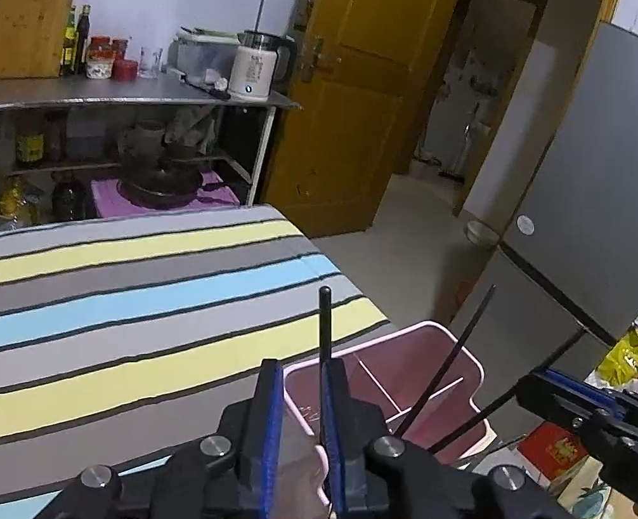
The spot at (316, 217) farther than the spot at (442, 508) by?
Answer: about 188.2 centimeters
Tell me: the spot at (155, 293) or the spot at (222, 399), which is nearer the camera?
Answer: the spot at (222, 399)
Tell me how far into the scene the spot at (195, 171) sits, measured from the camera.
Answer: about 136.4 centimeters
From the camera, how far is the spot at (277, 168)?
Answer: about 159.6 centimeters
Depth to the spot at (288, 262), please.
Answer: about 55.2 centimeters
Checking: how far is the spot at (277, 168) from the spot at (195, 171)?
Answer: about 37.0 centimeters
